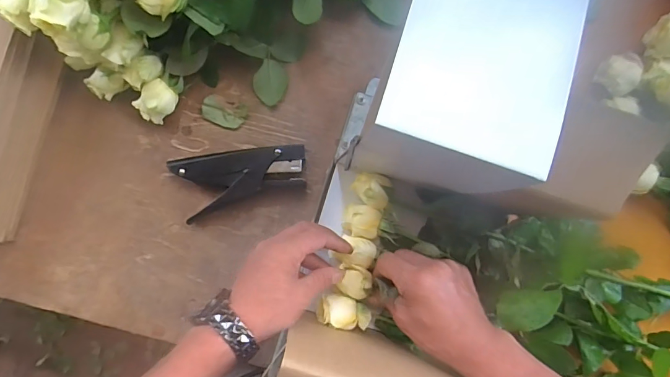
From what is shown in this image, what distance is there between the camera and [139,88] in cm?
44.5

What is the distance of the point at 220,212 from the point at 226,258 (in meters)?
0.054

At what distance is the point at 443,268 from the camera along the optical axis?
378mm

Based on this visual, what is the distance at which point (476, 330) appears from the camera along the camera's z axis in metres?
0.359

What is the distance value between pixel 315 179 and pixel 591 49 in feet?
1.267

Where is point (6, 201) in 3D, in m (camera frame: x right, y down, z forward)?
(-0.358, 0.014, 0.440)

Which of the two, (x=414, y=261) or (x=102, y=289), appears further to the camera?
(x=102, y=289)

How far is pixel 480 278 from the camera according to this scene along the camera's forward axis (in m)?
0.455

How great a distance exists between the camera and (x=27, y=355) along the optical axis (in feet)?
3.739

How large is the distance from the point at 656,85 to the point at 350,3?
363 mm

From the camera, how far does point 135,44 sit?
1.352 feet

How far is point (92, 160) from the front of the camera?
461 millimetres

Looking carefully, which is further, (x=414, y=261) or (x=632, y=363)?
(x=632, y=363)

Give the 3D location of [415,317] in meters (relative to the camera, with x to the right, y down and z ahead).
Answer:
(0.075, 0.120, 0.377)

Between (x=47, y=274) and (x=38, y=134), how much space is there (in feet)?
0.526

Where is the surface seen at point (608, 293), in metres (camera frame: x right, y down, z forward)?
(0.308, 0.118, 0.455)

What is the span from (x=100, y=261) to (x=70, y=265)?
0.105ft

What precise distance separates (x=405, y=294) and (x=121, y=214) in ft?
1.100

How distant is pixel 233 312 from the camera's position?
1.132ft

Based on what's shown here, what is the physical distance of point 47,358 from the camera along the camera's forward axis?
3.788 feet
